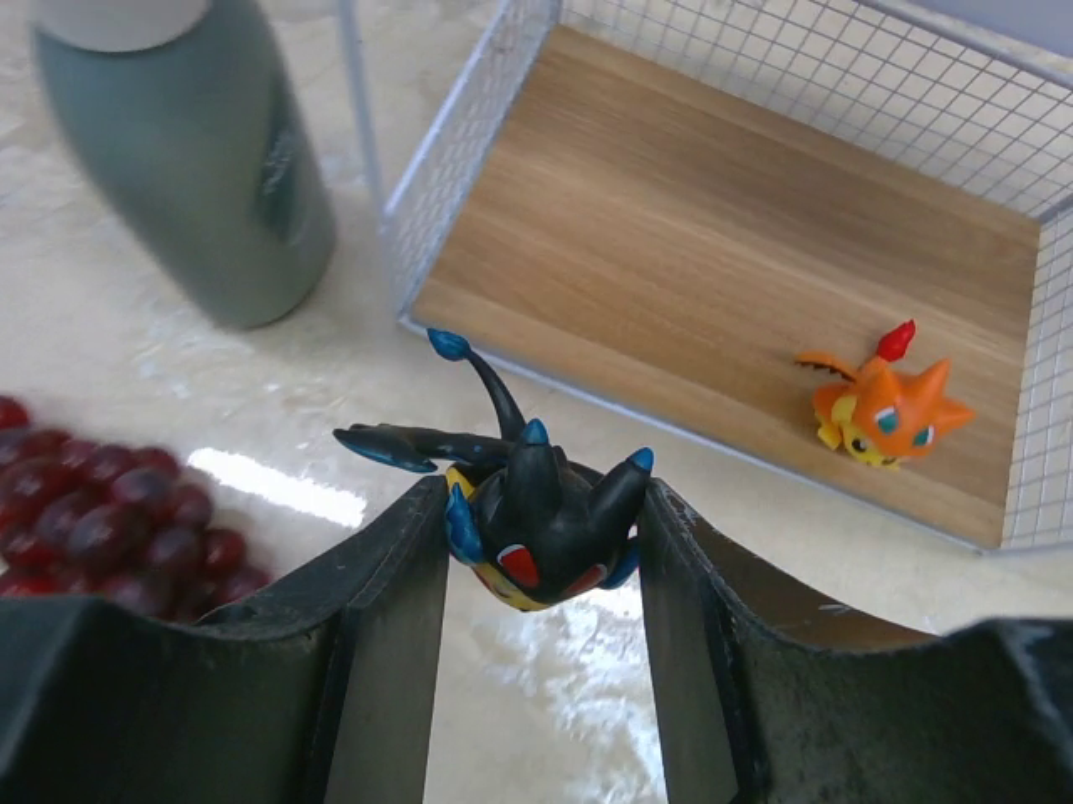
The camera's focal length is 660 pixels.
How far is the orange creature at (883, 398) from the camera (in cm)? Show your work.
Real span ≈ 5.3 cm
Opposite edges: (819, 419), (947, 379)
Span in the image = √((947 − 819)² + (419 − 379)²) = 134 px
Depth = focal length × real span / span in the image = 660 × 5.3 / 134 = 26.1 cm
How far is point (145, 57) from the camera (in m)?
0.17
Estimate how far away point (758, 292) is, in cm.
31.9
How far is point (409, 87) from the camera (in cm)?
34.3
